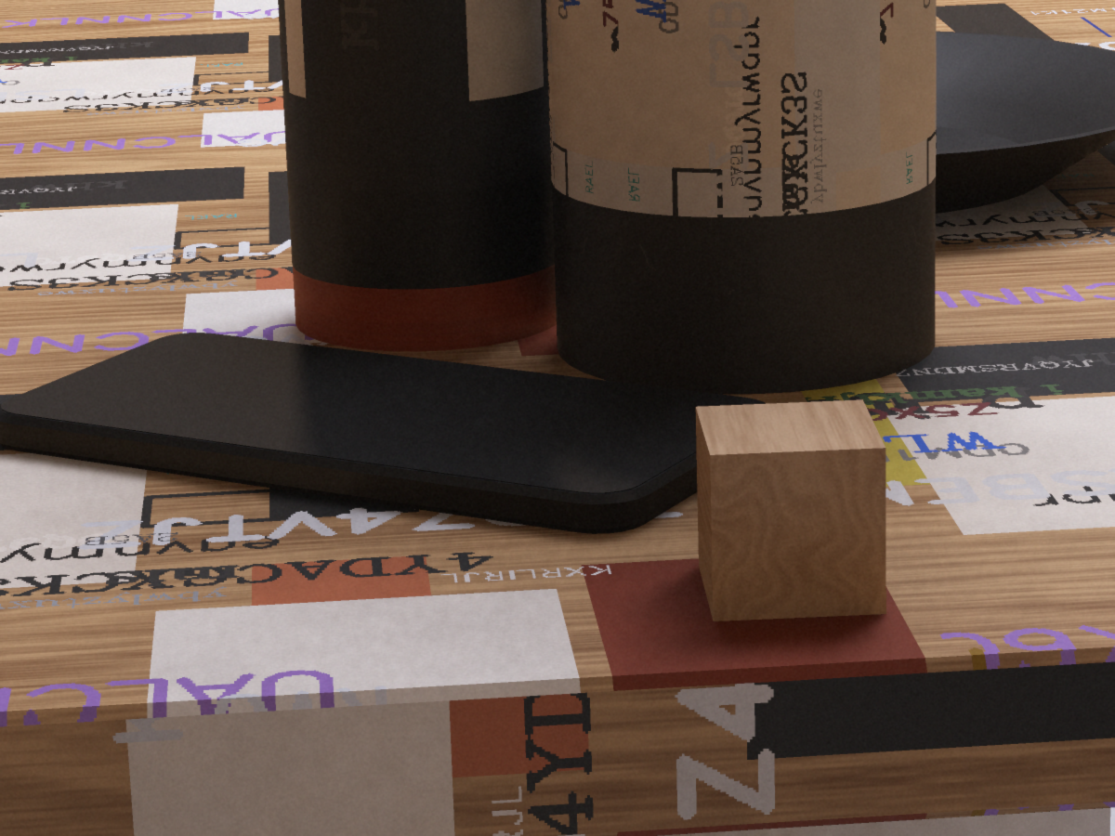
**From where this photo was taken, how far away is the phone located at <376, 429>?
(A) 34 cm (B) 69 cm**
(B) 69 cm

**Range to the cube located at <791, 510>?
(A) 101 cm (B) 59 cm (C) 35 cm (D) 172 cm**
(B) 59 cm

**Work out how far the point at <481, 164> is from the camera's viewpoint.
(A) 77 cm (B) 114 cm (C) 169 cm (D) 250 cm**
(A) 77 cm

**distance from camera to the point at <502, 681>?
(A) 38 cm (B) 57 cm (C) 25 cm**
(B) 57 cm

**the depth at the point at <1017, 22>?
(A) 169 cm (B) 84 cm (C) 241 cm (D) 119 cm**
(D) 119 cm

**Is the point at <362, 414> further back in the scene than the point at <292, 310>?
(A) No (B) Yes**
(A) No

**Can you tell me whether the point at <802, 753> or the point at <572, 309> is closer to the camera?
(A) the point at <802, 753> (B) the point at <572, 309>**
(A) the point at <802, 753>

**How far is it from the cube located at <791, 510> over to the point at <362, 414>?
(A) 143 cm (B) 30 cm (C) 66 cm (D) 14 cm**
(D) 14 cm

